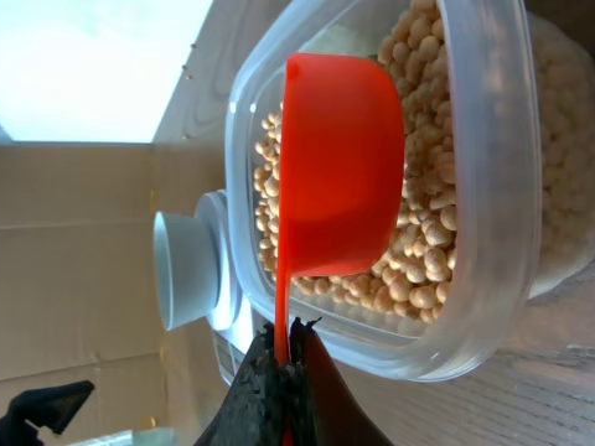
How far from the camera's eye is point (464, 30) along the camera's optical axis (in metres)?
0.078

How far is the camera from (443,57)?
0.364 feet

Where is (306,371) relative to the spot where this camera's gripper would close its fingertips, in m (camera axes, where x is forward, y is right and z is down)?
(-0.023, 0.007, -0.008)

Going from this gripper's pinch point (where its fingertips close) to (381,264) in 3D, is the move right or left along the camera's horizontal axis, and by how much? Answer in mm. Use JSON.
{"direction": "right", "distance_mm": 33}

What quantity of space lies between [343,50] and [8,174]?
44.78 inches

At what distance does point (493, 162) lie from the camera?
3.02 inches

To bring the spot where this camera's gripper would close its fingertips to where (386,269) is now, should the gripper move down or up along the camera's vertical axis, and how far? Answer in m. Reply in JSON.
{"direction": "up", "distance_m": 0.019}

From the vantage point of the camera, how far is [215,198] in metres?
0.395

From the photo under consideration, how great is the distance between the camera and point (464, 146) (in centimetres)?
7.8

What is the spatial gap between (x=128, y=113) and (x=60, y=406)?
636 mm

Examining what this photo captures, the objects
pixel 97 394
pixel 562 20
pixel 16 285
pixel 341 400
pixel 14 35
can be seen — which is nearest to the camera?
pixel 341 400

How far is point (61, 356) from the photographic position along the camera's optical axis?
40.10 inches

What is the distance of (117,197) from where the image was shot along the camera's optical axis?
1.095 m

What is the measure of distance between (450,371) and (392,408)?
0.470 ft

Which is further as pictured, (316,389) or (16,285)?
(16,285)

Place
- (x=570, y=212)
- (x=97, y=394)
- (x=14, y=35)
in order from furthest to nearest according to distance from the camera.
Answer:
(x=97, y=394), (x=14, y=35), (x=570, y=212)

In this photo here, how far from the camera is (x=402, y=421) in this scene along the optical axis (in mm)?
213

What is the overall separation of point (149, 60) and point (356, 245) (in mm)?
644

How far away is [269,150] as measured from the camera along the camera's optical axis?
0.675ft

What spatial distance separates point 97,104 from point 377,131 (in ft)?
2.823

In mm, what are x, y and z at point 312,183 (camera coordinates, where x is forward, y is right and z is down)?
(92, 3, -9)

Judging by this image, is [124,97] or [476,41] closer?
[476,41]

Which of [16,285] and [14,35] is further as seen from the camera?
[16,285]

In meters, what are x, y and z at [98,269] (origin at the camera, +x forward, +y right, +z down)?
(1.063, -0.541, 0.126)

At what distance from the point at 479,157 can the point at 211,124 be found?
484 mm

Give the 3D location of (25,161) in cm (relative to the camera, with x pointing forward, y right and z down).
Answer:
(100.9, -71.4, -16.1)

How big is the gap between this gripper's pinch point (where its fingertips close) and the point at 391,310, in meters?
0.050
